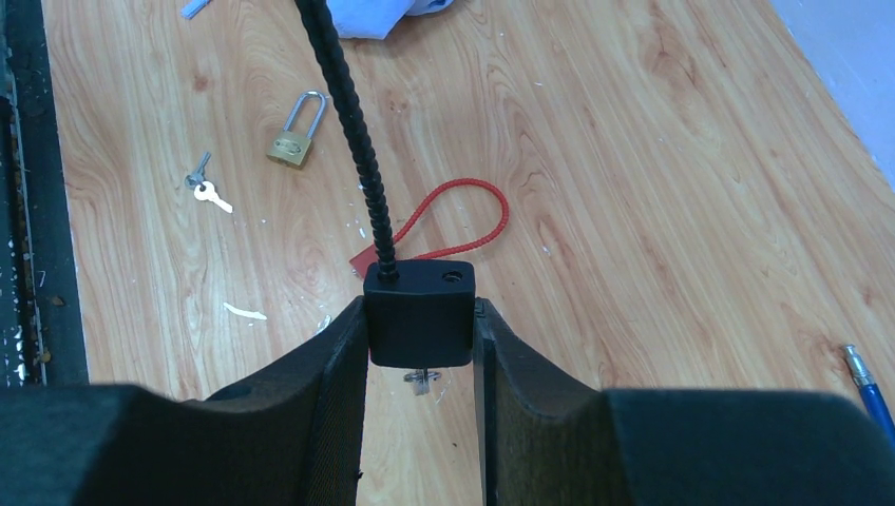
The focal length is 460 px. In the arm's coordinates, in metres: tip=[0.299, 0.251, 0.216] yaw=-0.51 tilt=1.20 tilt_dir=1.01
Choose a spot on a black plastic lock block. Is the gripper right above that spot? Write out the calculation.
Black plastic lock block: at (420, 308)
Where the gripper would land: (425, 309)
Offset right in the image: about -0.003 m
Offset up in the image: about -0.003 m
Image right, in the arm's axes = (cos(yaw), sin(yaw)) = (cos(-0.51), sin(-0.51)) = (0.873, -0.488)
Image up, in the arm's axes = (-sin(yaw), cos(yaw)) = (0.488, 0.873)
Move = offset right * image right + offset up * image up = -0.003 * (0.873, -0.488) + (-0.003) * (0.488, 0.873) = (-0.004, -0.001) m
Target = tip + move = (0.299, 0.251) + (-0.004, -0.001) = (0.295, 0.250) m
Distance to move = sqrt((-0.004)^2 + (-0.001)^2) = 0.004 m
Lined up (within 0.02 m)? 0.004 < 0.02, so yes
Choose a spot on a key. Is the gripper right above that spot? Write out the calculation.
Key: at (203, 192)
Where the gripper would land: (425, 309)
Offset right in the image: about -0.164 m
Offset up in the image: about 0.131 m
Image right, in the arm's axes = (cos(yaw), sin(yaw)) = (cos(-0.51), sin(-0.51)) = (0.873, -0.488)
Image up, in the arm's axes = (-sin(yaw), cos(yaw)) = (0.488, 0.873)
Move = offset right * image right + offset up * image up = -0.164 * (0.873, -0.488) + 0.131 * (0.488, 0.873) = (-0.079, 0.194) m
Target = tip + move = (0.299, 0.251) + (-0.079, 0.194) = (0.220, 0.445) m
Distance to move = sqrt((-0.079)^2 + 0.194^2) = 0.209 m
Lined up (within 0.02 m)? 0.209 >= 0.02, so no
